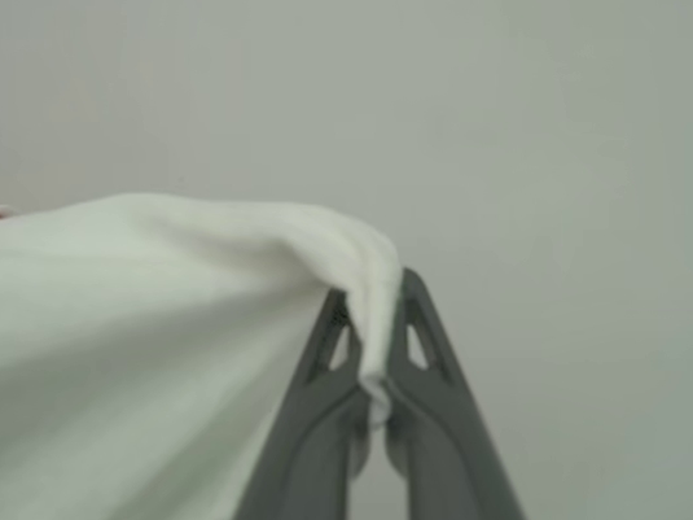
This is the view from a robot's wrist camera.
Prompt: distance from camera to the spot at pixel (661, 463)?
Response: The range from the camera to the spot at pixel (661, 463) is 0.397 m.

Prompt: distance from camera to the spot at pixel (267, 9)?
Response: The range from the camera to the spot at pixel (267, 9) is 0.294 m.

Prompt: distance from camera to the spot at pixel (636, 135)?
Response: The range from the camera to the spot at pixel (636, 135) is 0.321 m.

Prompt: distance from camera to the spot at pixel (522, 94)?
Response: The range from the camera to the spot at pixel (522, 94) is 0.310 m.

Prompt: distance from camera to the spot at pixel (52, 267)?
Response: The range from the camera to the spot at pixel (52, 267) is 0.135 m.

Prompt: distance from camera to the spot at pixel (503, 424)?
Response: The range from the camera to the spot at pixel (503, 424) is 0.384 m.

